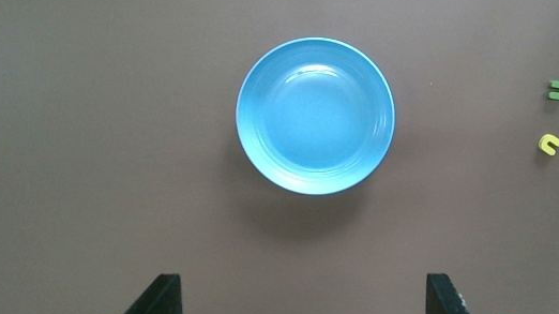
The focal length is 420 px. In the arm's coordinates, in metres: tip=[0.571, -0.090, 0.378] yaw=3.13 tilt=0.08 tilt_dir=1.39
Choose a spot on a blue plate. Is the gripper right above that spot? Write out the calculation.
Blue plate: at (314, 102)
Going straight down, the gripper lands at: (327, 124)
Offset right in the picture ≈ -0.016 m
Offset up in the picture ≈ 0.028 m
Picture right, in the arm's axes = (cos(yaw), sin(yaw)) = (cos(3.13), sin(3.13)) = (-1.000, 0.012)
Picture up, in the arm's axes = (-sin(yaw), cos(yaw)) = (-0.012, -1.000)
Move = offset right × picture right + offset up × picture up = -0.016 × (-1.000, 0.012) + 0.028 × (-0.012, -1.000) = (0.016, -0.028) m
New position = tip + move = (0.571, -0.090) + (0.016, -0.028) = (0.587, -0.118) m
Distance to move = √(0.016² + (-0.028)²) = 0.032 m
Lined up (within 0.02 m)? 0.032 ≥ 0.02, so no
